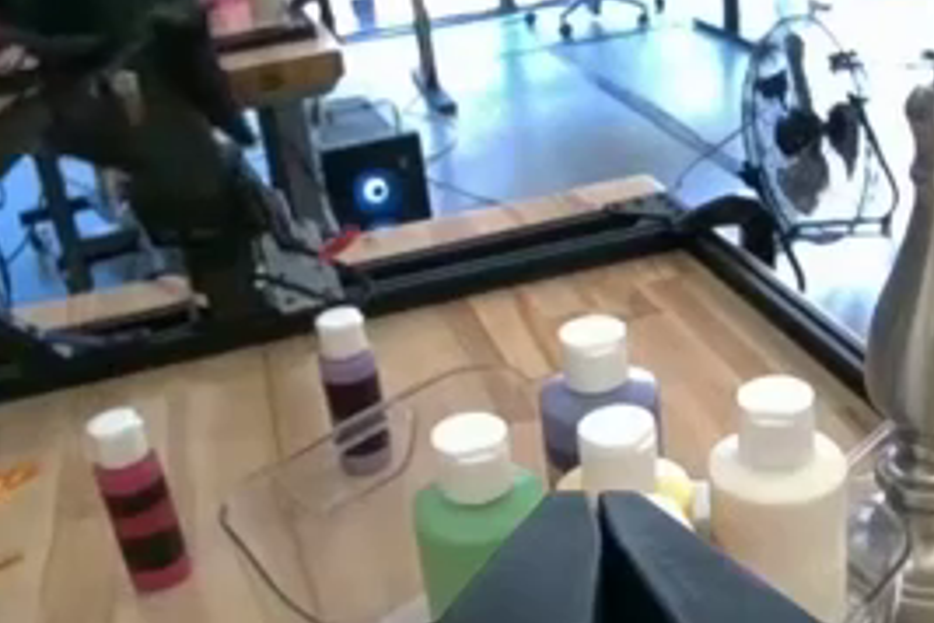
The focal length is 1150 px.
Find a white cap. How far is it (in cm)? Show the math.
Pixel: (470, 435)
Endpoints: (472, 414), (472, 502)
Span in the image = 502 − 414 = 88 px
Real span ≈ 3.0 cm
Distance from the camera = focal length × real span ÷ span in the image = 1150 × 3.0 ÷ 88 = 39.2 cm
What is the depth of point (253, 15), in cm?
194.5
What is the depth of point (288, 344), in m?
0.867
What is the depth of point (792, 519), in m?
0.391
